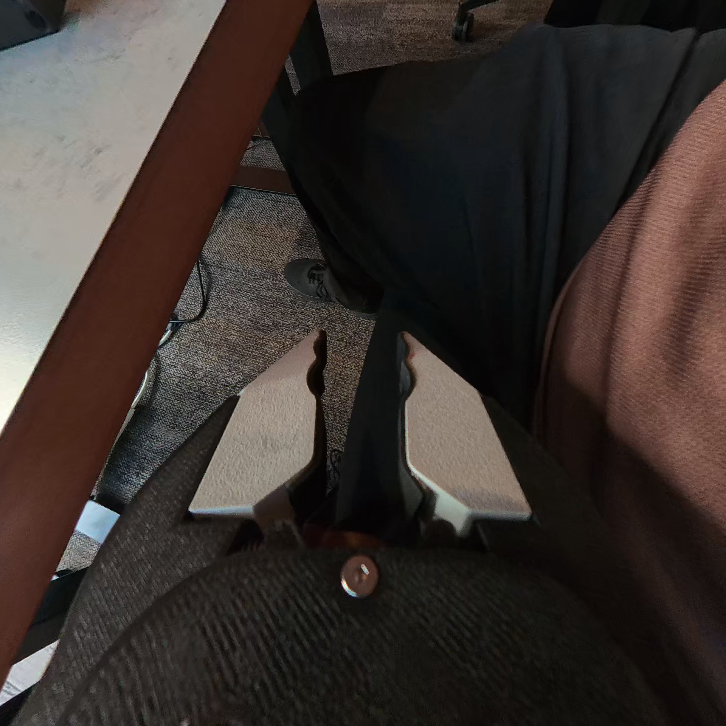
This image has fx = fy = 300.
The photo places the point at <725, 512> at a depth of 0.083 m.
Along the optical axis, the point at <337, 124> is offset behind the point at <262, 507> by 0.159 m.
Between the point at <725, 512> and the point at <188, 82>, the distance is 0.205 m.
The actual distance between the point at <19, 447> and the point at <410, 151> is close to 0.228 m.
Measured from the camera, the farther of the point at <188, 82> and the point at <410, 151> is the point at <410, 151>.
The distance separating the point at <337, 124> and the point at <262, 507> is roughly 0.260 m.
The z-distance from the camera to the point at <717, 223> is 0.089 m.
